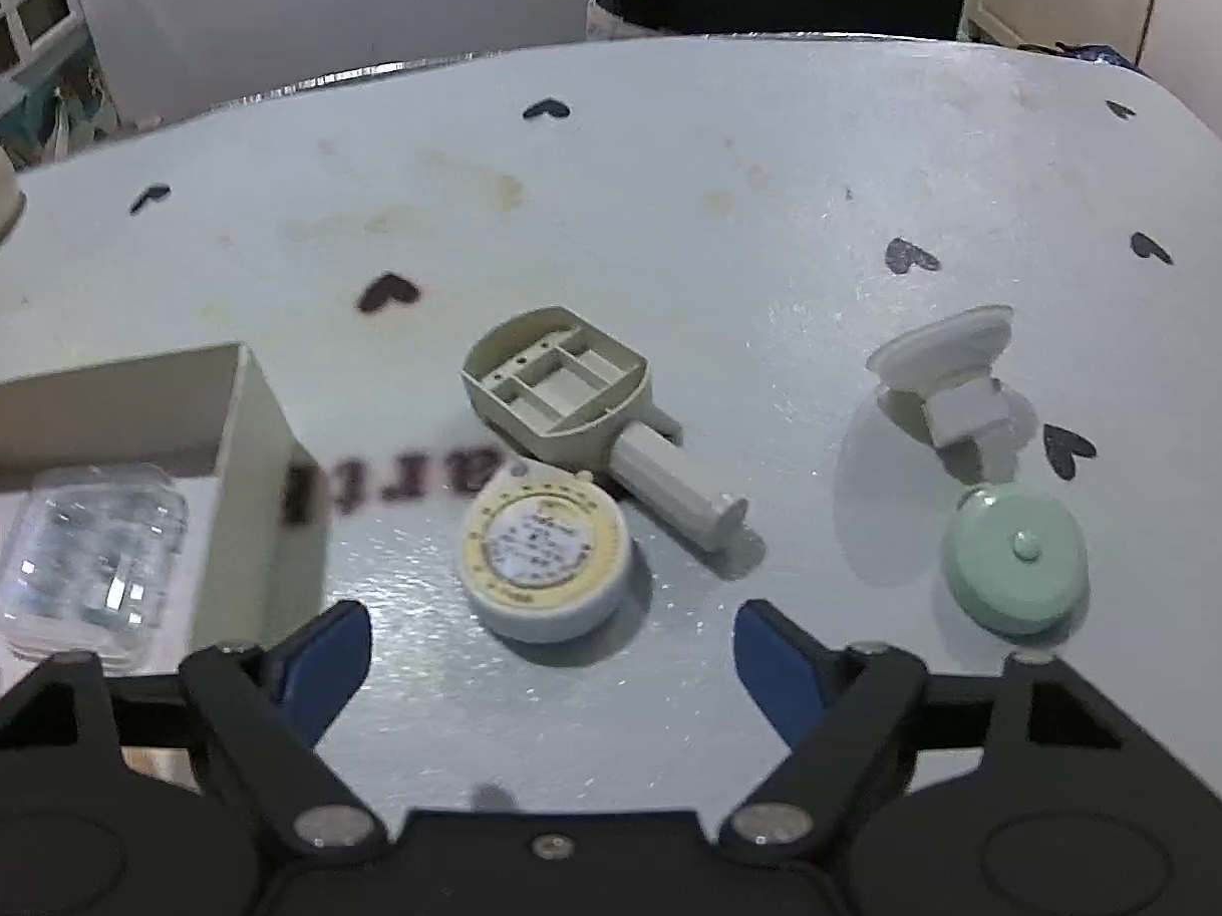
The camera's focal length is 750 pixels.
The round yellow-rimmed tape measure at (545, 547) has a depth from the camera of 21.2 centimetres.
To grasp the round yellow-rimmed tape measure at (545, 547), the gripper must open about 5.1 centimetres.
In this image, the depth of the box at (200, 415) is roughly 25.0 centimetres.
